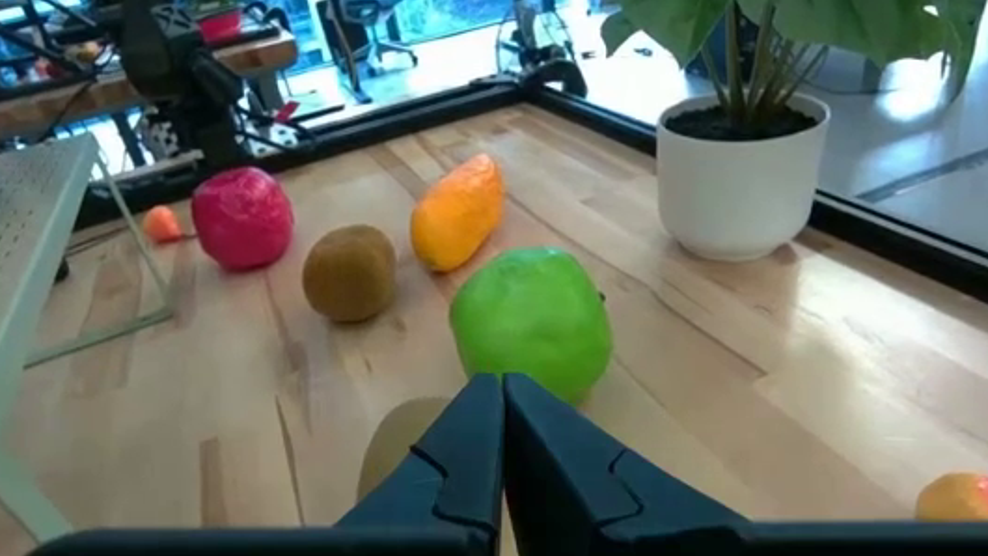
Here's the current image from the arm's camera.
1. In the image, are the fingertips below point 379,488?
No
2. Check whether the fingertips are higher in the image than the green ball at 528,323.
No
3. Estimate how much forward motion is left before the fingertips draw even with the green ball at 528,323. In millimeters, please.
147 mm
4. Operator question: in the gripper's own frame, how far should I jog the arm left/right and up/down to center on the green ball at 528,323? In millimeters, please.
Right by 22 mm / down by 45 mm
